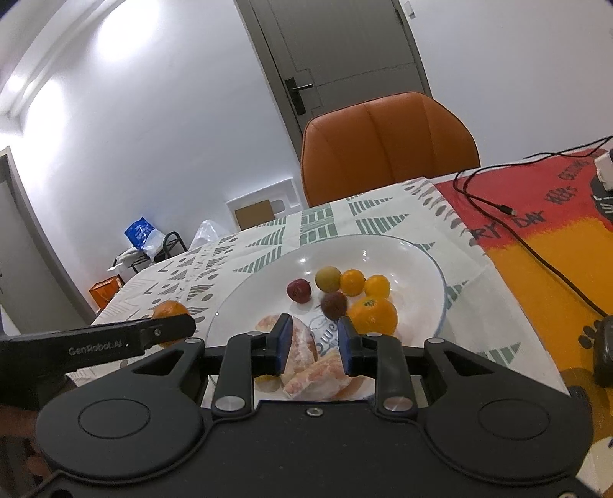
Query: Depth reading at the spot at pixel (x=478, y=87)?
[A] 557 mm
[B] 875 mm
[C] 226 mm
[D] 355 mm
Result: B
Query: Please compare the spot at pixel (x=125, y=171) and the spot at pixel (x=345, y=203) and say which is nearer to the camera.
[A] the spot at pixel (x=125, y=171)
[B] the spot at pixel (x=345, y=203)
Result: B
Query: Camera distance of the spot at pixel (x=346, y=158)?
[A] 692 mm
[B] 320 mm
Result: A
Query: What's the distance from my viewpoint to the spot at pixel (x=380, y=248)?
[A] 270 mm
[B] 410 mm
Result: A
